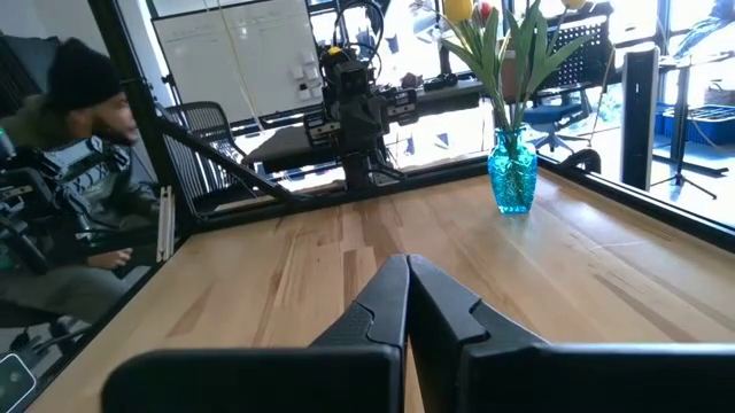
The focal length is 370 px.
<question>How wide is the small blue vase, so I know how far to open the claw? Tell me briefly.</question>
<answer>The width across the small blue vase works out to 0.068 meters.</answer>
<question>how long the small blue vase in real life
Tell me briefly.</question>
<answer>Physically, the small blue vase is about 0.123 meters in length.</answer>
<question>Can you tell how far the small blue vase is from the camera? Tell me briefly.</question>
<answer>From the lens, the small blue vase is about 0.542 meters away.</answer>
